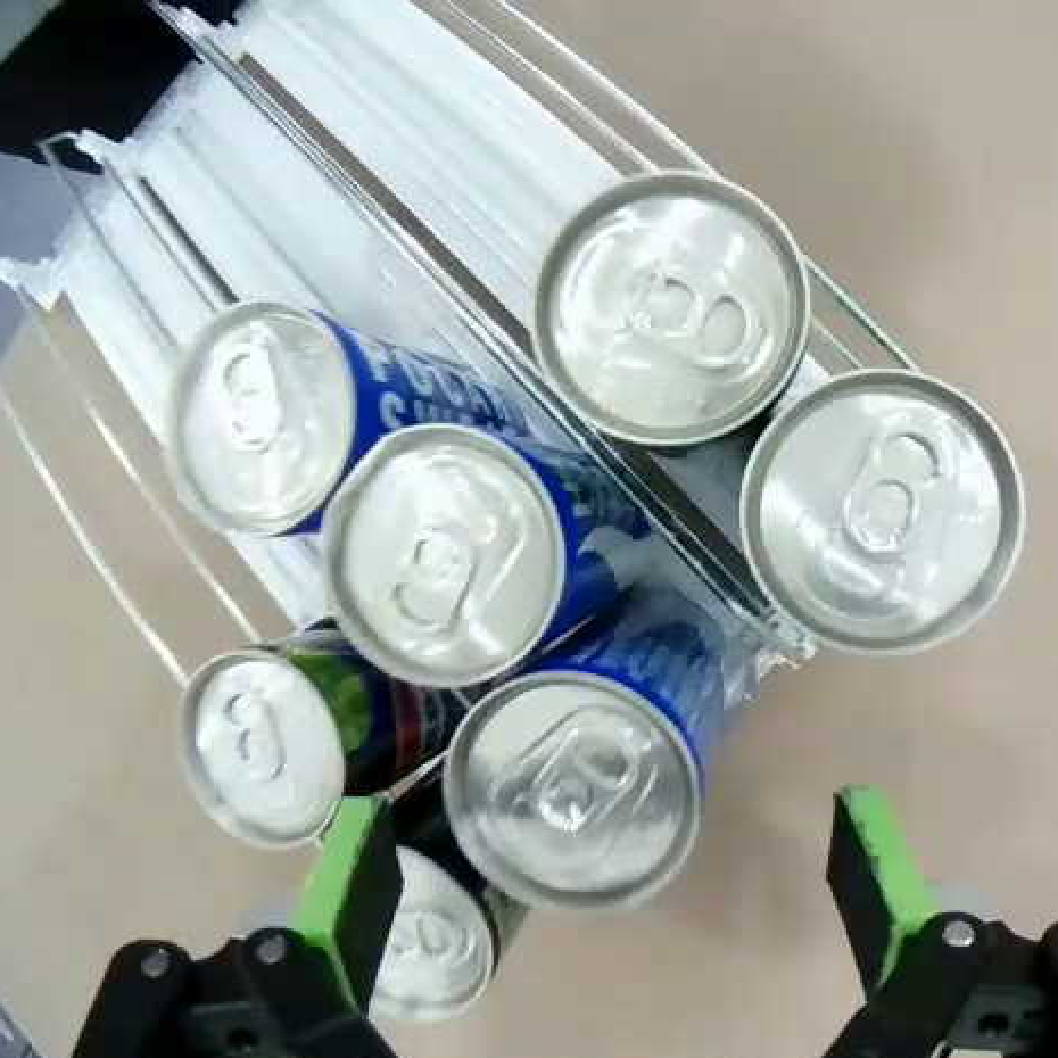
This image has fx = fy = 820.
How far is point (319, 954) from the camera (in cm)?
9.6
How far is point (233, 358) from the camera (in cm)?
16.5
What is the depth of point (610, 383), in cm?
14.9
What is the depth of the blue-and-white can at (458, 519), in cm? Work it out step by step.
Physical size ≈ 5.0 cm
Edge pixels: (401, 431), (541, 646)
Size in pixels = √((541 - 401)² + (646 - 431)²) = 257 px
Depth = focal length · physical size / size in pixels = 820 · 5.0 / 257 = 16.0 cm
